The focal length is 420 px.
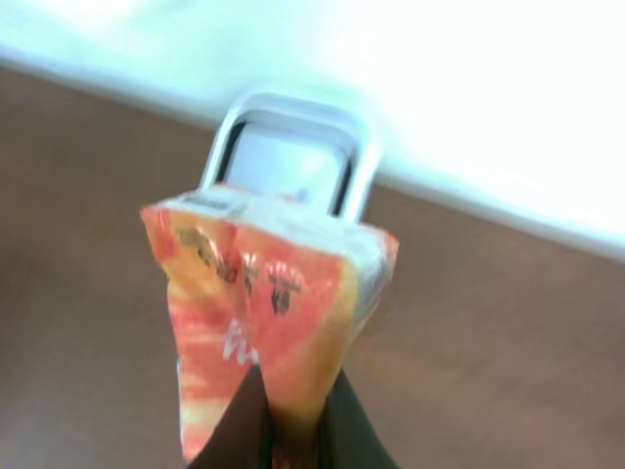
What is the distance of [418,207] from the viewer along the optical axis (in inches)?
12.04

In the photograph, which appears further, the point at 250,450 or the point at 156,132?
the point at 156,132

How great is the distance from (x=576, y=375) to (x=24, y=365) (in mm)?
355

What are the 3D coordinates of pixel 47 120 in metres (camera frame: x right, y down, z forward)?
(-0.234, -0.100, 0.356)

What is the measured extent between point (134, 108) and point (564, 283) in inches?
13.92

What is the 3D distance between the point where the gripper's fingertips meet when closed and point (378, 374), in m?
0.184

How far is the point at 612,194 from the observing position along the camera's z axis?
270 mm

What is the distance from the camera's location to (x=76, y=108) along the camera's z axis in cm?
35.9

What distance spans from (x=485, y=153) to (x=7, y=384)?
1.159 feet

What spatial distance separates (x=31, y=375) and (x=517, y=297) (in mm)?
326

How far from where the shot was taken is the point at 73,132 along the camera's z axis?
35.0cm

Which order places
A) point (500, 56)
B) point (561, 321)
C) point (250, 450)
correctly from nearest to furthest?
point (250, 450), point (500, 56), point (561, 321)

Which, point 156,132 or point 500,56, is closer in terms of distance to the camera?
point 500,56

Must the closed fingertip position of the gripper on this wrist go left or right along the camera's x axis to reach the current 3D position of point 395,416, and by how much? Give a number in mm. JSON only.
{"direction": "right", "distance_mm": 55}

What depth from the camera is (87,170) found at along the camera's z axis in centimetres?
33.4

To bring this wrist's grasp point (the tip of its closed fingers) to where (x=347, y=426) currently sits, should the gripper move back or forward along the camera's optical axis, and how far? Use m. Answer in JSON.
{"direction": "back", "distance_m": 0.028}

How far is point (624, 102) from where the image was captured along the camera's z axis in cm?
21.2

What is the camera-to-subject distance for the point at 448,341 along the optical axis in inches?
10.65

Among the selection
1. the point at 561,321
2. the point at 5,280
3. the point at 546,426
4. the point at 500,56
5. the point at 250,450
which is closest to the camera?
the point at 250,450

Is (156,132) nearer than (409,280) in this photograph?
No

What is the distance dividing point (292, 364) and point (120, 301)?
0.251 m

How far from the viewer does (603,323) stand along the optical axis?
0.270m

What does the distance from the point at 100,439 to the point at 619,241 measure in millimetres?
359

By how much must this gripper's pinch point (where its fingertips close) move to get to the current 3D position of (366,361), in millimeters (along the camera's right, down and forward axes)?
(39, 45, 173)

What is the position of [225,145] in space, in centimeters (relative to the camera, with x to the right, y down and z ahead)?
(-5.0, -5.1, 23.9)

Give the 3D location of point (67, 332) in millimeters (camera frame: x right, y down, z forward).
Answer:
(-171, 69, 284)

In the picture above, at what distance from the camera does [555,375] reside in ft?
0.854
